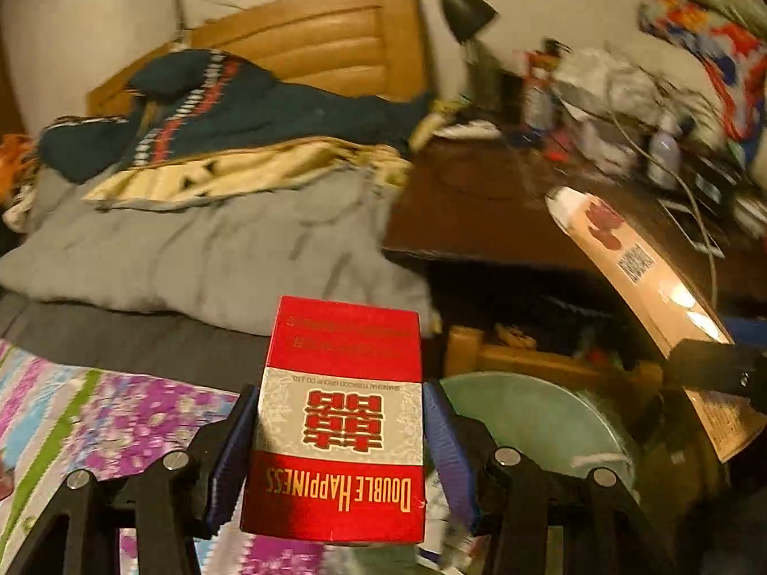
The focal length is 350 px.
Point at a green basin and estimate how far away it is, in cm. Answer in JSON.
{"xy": [527, 420], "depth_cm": 30.5}
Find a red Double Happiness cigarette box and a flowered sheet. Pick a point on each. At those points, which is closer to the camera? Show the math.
Red Double Happiness cigarette box: at (340, 420), depth ≈ 10.2 cm
Flowered sheet: at (56, 414), depth ≈ 40.7 cm
Compare the depths: 10.2 < 40.7
Closer: red Double Happiness cigarette box
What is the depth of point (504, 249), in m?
0.36
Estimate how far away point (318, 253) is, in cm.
43.4
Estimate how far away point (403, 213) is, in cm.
44.8
